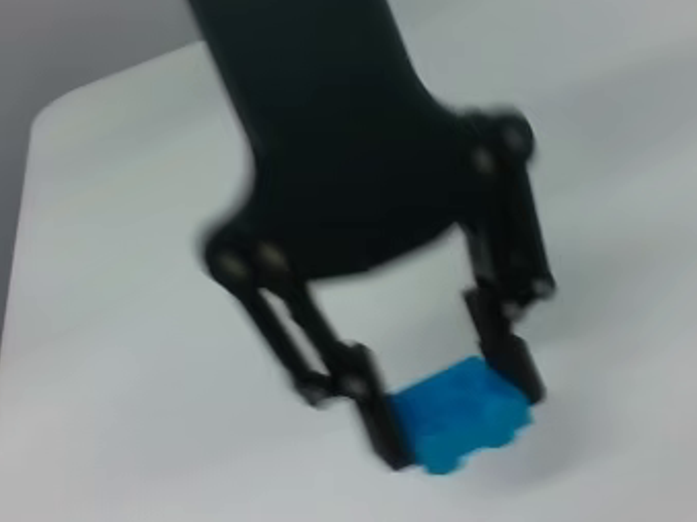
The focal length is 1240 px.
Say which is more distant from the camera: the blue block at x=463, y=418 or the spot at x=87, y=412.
the spot at x=87, y=412
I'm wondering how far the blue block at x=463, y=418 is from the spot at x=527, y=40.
approximately 27.2 centimetres
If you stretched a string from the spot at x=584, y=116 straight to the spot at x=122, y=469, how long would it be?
approximately 23.7 centimetres
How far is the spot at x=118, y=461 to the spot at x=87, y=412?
approximately 3.6 centimetres
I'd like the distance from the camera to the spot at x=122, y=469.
approximately 45.5 centimetres
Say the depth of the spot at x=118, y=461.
approximately 46.0 centimetres
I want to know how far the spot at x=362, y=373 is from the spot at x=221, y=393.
approximately 13.2 centimetres
